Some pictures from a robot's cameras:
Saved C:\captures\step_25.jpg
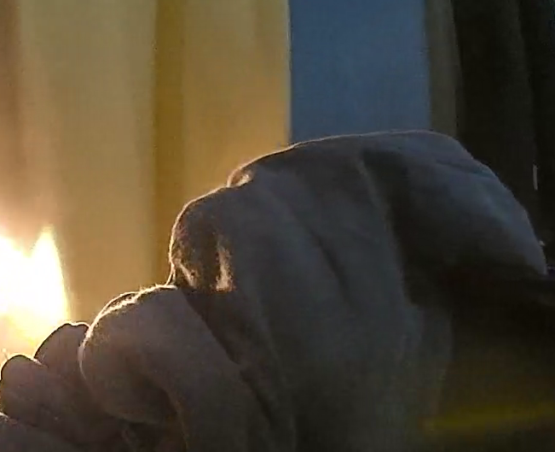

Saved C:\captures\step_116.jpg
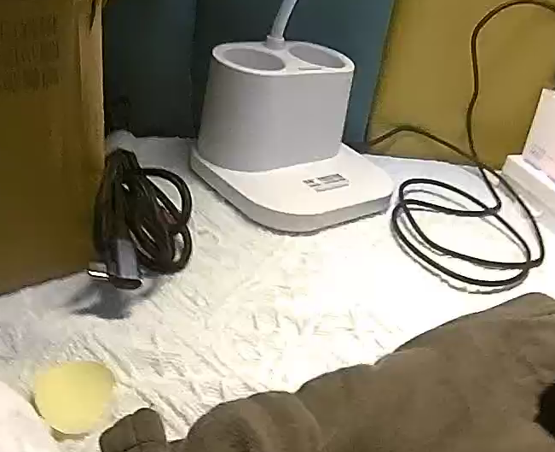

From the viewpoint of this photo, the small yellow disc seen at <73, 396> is 16 centimetres away.
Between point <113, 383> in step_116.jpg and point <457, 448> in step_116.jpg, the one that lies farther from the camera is point <113, 383> in step_116.jpg.
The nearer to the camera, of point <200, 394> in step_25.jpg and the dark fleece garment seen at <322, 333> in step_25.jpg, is point <200, 394> in step_25.jpg.
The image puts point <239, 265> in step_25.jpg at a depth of 12 centimetres.
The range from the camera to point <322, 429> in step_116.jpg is 13 centimetres.
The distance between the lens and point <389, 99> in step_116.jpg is 36 centimetres.
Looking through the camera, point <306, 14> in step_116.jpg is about 30 centimetres away.
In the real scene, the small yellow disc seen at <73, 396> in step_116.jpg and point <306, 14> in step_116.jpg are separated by 25 centimetres, point to point.
